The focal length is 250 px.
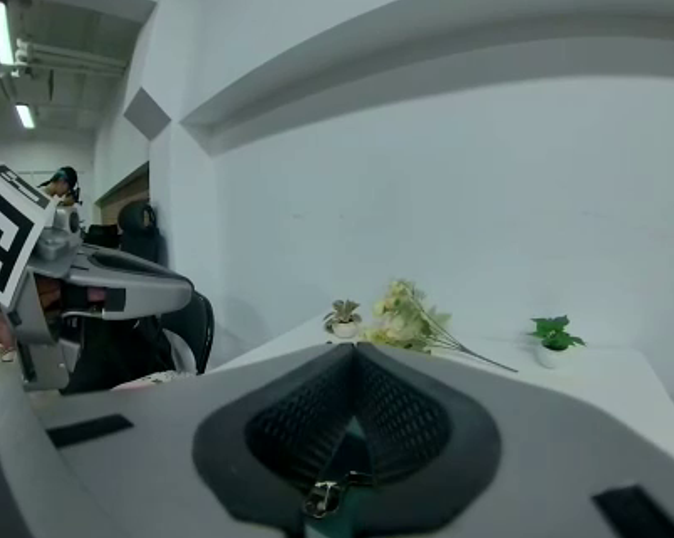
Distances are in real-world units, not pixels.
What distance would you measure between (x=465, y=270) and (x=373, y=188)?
0.298m

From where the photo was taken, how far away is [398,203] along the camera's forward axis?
1.897 feet

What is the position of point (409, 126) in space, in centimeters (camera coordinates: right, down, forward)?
(16.8, -32.9, 51.2)

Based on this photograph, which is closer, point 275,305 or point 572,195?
point 572,195

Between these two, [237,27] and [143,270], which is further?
[237,27]

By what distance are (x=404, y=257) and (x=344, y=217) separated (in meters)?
0.201

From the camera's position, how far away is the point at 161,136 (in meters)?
0.977

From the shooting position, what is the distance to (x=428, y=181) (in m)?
0.522

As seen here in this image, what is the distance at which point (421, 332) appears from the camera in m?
0.507

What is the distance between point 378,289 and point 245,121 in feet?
2.619

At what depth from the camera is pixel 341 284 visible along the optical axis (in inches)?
29.04

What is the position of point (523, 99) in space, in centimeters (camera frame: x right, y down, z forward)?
(37.3, -32.7, 35.4)

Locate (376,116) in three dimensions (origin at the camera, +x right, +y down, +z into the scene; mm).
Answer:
(95, -379, 554)

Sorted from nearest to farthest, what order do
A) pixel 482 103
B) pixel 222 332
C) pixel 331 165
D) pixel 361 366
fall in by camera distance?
pixel 361 366
pixel 482 103
pixel 331 165
pixel 222 332

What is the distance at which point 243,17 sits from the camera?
564 millimetres

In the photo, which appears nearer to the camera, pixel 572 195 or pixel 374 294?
pixel 572 195

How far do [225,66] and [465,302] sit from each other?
1008 millimetres

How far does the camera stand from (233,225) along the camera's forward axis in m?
1.018

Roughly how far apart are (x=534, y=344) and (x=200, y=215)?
1261 mm

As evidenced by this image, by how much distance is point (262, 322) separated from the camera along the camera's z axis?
3.377 ft

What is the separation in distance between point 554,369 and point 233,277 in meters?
1.122

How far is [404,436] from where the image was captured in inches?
3.16

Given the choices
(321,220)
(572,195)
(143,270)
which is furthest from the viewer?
(321,220)
